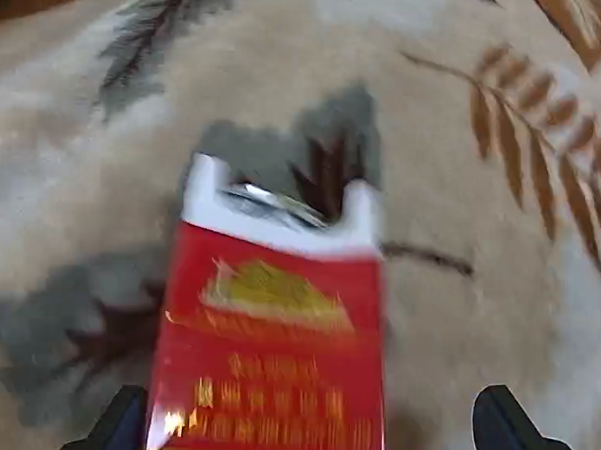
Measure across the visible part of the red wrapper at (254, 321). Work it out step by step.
True span ≈ 5.2 cm
Opposite edges: (163, 312), (380, 334)
Span in pixels = √((380 − 163)² + (334 − 312)²) = 218 px
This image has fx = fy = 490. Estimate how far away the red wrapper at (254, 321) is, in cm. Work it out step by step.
Depth = focal length × true span / span in pixels = 490 × 5.2 / 218 = 11.7 cm
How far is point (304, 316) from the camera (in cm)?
11.7
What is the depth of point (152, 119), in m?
0.161
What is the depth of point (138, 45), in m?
0.181
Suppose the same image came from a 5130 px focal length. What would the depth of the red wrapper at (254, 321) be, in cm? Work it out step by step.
Depth = focal length × true span / span in pixels = 5130 × 5.2 / 218 = 122.4 cm
